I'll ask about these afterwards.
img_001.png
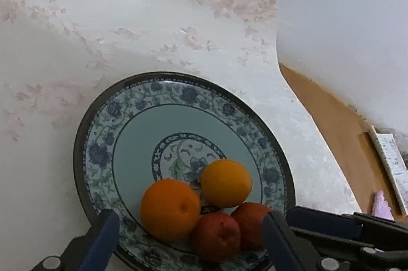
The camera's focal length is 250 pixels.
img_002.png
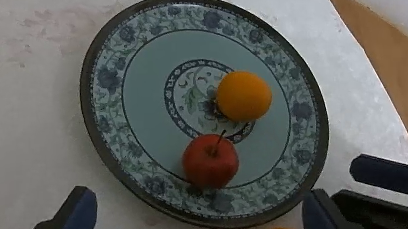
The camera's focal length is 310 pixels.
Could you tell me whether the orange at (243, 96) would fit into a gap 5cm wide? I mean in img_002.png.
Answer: Yes.
